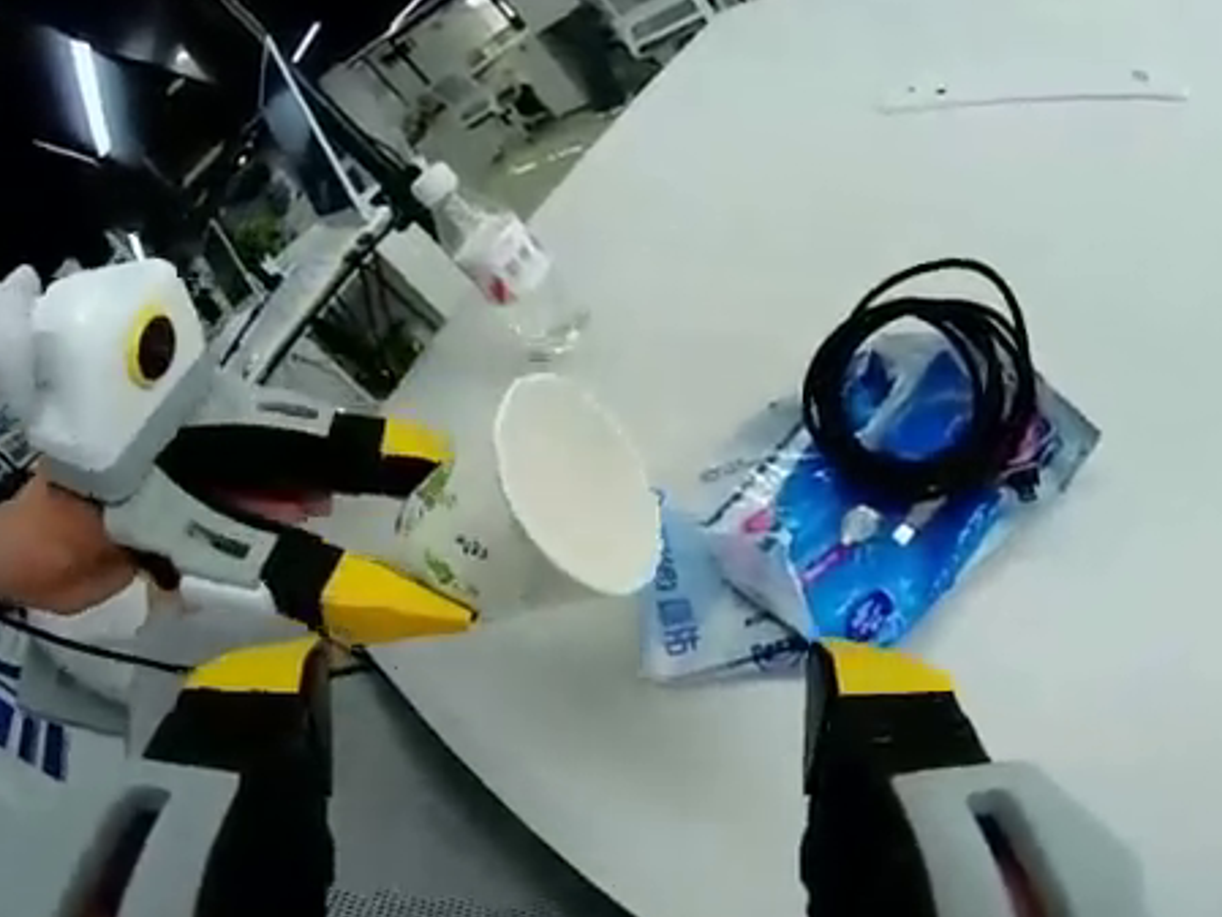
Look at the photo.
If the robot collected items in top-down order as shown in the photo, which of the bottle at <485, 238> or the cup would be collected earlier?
The bottle

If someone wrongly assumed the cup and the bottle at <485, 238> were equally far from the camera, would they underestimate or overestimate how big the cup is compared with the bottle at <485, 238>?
Overestimate

